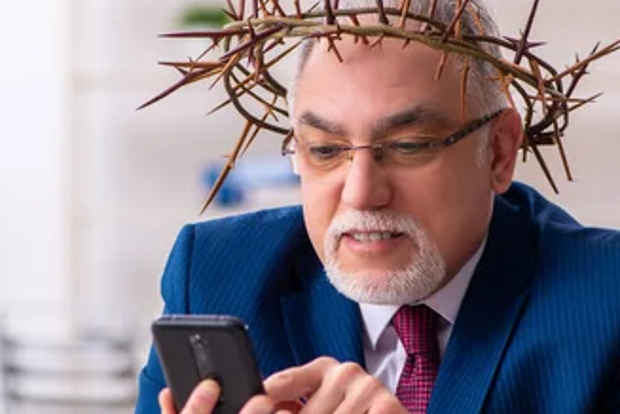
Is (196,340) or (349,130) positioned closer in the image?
(196,340)

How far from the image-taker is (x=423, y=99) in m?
1.51

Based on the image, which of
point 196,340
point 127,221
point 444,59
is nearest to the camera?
point 196,340

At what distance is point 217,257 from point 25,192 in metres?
3.51

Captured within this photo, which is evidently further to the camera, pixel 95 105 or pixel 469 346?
pixel 95 105

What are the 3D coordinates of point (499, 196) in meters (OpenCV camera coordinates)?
(0.21, -0.01, 1.76)

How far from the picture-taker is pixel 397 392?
1607mm

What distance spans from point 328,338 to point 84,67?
356 cm

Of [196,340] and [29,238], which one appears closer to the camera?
[196,340]

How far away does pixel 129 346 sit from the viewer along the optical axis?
4116 millimetres

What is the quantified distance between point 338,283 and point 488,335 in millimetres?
152

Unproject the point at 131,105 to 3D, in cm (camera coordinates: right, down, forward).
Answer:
(-56, -32, 511)

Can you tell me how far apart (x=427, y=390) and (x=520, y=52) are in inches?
13.9

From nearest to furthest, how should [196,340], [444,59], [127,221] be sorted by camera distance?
[196,340] → [444,59] → [127,221]

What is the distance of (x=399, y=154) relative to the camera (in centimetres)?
152

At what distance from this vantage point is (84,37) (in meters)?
5.08

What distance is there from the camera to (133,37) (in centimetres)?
506

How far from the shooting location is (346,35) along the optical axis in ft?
4.98

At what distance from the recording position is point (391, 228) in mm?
1514

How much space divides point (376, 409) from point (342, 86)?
36 cm

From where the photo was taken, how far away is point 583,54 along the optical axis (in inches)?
199

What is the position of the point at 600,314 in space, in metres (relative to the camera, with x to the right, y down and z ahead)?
(0.27, 0.10, 1.53)

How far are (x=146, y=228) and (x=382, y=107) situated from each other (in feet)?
11.9
